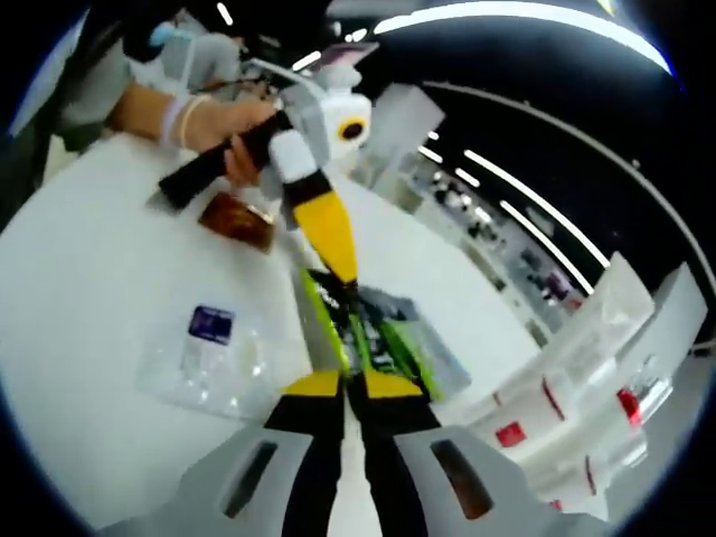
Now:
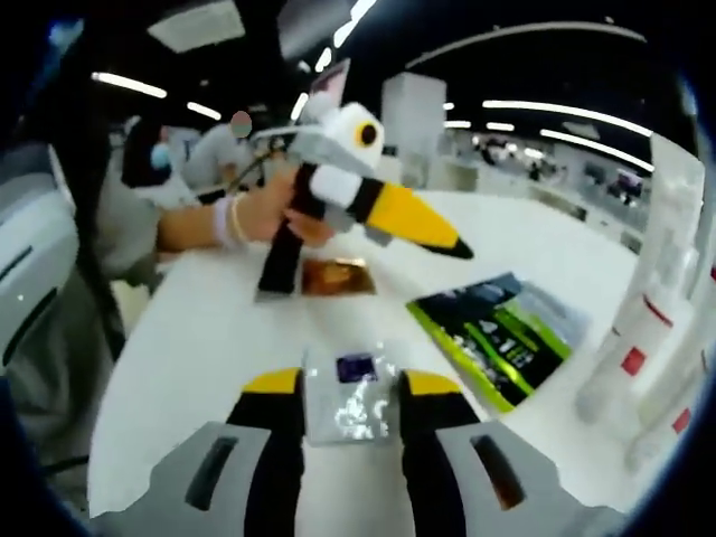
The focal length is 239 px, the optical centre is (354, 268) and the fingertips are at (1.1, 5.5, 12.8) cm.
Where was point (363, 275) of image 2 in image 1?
[265, 232]
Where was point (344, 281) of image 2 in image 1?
[243, 227]
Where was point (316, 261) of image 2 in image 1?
[229, 197]
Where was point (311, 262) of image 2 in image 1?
[225, 197]
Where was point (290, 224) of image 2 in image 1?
[228, 151]
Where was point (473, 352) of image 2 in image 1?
[348, 345]
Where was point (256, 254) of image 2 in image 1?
[180, 161]
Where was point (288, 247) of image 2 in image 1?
[208, 168]
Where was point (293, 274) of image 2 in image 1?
[194, 195]
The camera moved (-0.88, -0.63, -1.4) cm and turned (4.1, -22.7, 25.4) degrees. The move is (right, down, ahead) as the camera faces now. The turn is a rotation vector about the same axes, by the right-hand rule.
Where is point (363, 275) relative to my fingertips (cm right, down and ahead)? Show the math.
In image 1: (265, 232)
Lens distortion: small
Without the rotation = (265, 232) rotated by (-4.1, 22.7, -25.4) degrees = (358, 269)
Disparity in y = 269 - 275 = -6 px, too small to triangulate
Depth ≈ 22.2 cm
Right of the camera = (x - centre x) · depth / focal length = (363 - 354) · 22.2 / 239 = 0.8 cm
Down from the camera = (y - centre y) · depth / focal length = (275 - 268) · 22.2 / 239 = 0.7 cm
Offset = (right, down, depth) - fingertips = (0.8, 0.7, 22.2) - (1.1, 5.5, 12.8) = (-0.3, -4.8, 9.4) cm
Between the fingers? no
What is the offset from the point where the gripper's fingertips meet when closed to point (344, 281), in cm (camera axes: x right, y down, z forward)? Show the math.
In image 1: (243, 227)
Lens distortion: small
Without the rotation = (243, 227) rotated by (-4.1, 22.7, -25.4) degrees = (340, 274)
Disparity in y = 274 - 281 = -7 px, too small to triangulate
Depth ≈ 21.3 cm
Right of the camera = (x - centre x) · depth / focal length = (344 - 354) · 21.3 / 239 = -0.9 cm
Down from the camera = (y - centre y) · depth / focal length = (281 - 268) · 21.3 / 239 = 1.2 cm
Offset = (right, down, depth) - fingertips = (-0.9, 1.2, 21.3) - (1.1, 5.5, 12.8) = (-2.0, -4.3, 8.5) cm
Between the fingers? no
